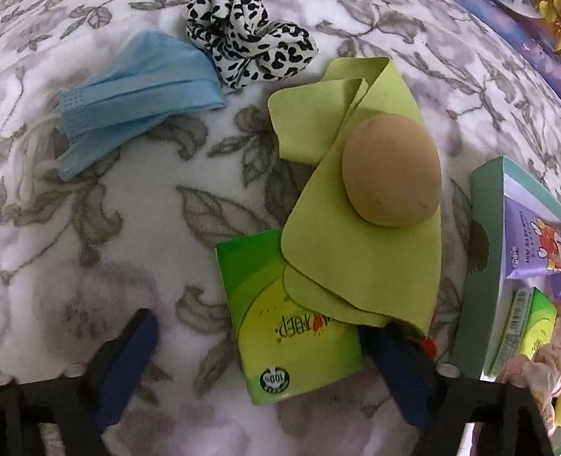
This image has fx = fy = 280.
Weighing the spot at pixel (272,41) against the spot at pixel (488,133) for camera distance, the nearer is the spot at pixel (272,41).
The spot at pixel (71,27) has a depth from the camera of thirteen centimetres.
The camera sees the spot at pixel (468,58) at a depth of eighteen centimetres.
